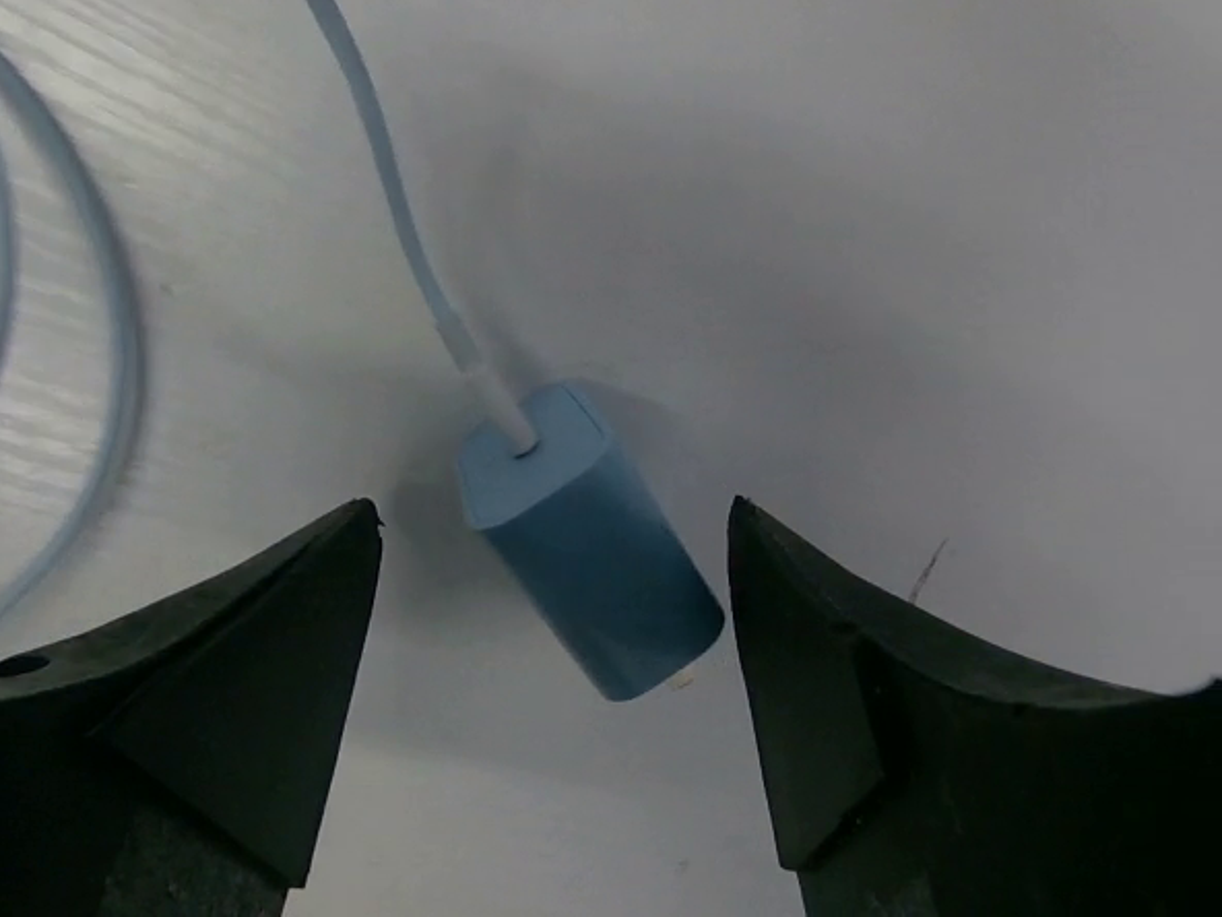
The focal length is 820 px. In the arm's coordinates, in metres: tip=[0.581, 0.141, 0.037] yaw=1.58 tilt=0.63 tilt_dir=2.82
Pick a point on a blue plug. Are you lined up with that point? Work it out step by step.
Blue plug: pixel (591, 540)
Spot straight below the gripper: (548, 518)
Error right in the image ≈ 0.001 m
Error up in the image ≈ 0.008 m, ignoring height (the point only appears below the landing spot because of the viewpoint)
Image right, in the arm's axes = (cos(yaw), sin(yaw)) = (cos(1.58), sin(1.58)) = (-0.009, 1.000)
Image up, in the arm's axes = (-sin(yaw), cos(yaw)) = (-1.000, -0.009)
Move = error right × image right + error up × image up = 0.001 × (-0.009, 1.000) + 0.008 × (-1.000, -0.009) = (-0.008, 0.001) m
Goal = tip + move = (0.581, 0.141) + (-0.008, 0.001) = (0.573, 0.142) m
Length of the move = √((-0.008)² + 0.001²) = 0.008 m
Lined up (within 0.02 m)? 0.008 < 0.02, so yes
